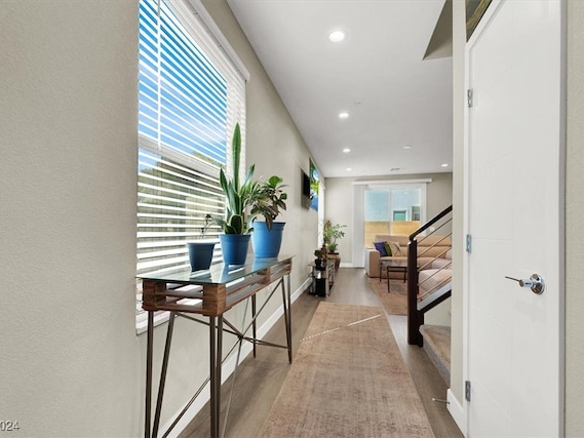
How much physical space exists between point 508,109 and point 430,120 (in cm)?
333

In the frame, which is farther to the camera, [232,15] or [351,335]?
[351,335]

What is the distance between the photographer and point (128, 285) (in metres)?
1.15

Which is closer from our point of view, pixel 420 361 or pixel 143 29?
pixel 143 29

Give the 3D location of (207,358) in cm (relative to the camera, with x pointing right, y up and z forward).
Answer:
(-53, -88, 175)

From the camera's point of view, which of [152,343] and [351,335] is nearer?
[152,343]

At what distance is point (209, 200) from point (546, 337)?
1.79 metres

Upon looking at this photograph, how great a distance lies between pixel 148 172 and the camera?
131cm

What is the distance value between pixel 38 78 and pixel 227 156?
1.37 m

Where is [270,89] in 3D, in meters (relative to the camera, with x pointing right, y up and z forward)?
(-0.24, 1.43, 3.08)

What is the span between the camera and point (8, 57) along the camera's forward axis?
0.74m

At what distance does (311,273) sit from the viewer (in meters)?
5.04

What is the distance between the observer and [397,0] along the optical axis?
196 cm

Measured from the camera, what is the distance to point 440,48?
2548 mm

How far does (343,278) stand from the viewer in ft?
21.2

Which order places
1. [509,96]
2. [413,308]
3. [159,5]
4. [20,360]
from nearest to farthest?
[20,360] → [509,96] → [159,5] → [413,308]

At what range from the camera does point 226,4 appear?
201 cm

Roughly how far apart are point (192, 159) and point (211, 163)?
0.83 ft

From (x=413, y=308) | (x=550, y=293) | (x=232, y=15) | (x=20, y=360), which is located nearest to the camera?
(x=20, y=360)

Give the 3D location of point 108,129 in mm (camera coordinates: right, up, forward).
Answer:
(-695, 337, 1044)

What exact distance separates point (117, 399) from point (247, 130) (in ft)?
6.64

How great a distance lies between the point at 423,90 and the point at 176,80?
2872 mm

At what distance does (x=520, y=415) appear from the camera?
3.47 feet
